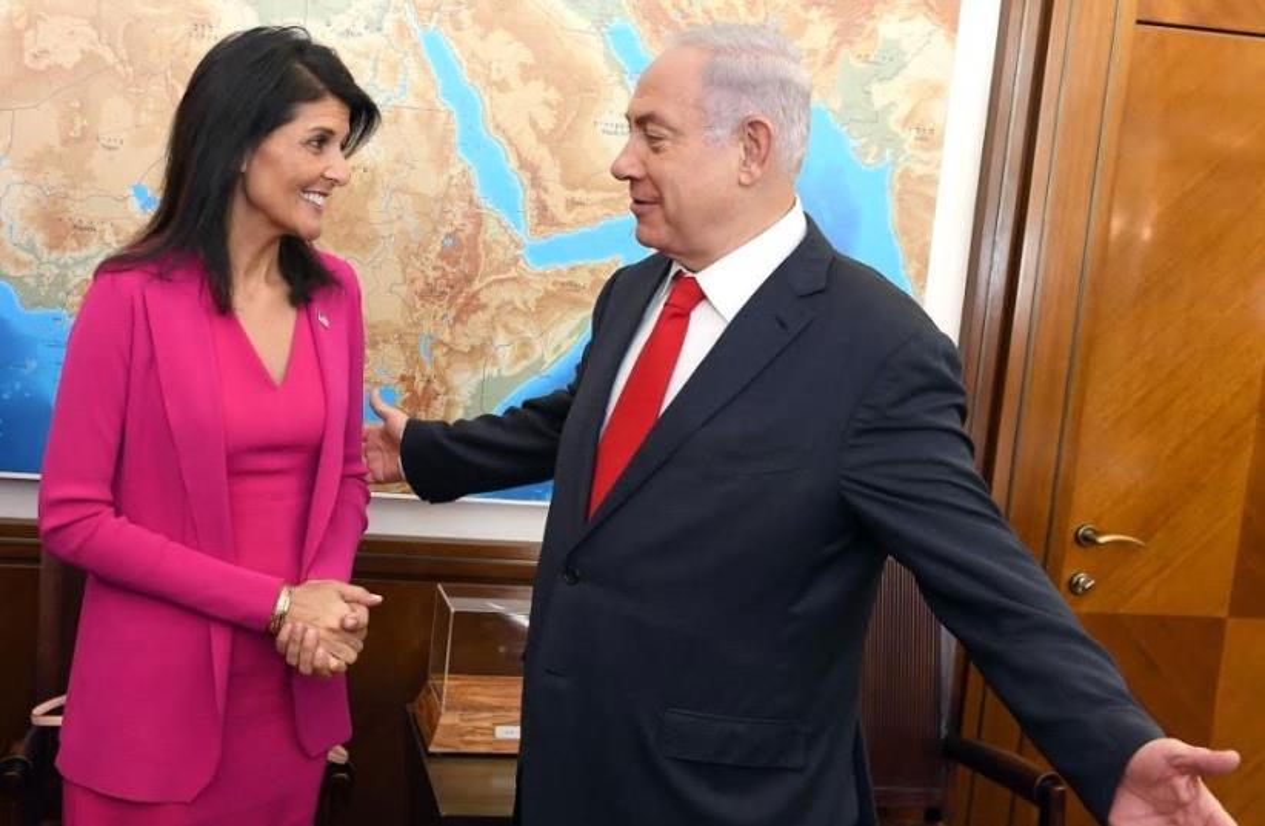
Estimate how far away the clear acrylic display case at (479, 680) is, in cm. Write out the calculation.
Opposite edges: (477, 584), (464, 754)
Actual size ≈ 35.6 cm
Apparent size = √((477 - 464)² + (754 - 584)²) = 170 px
Focal length ≈ 1390 px
Depth = focal length × actual size / apparent size = 1390 × 35.6 / 170 = 291.1 cm
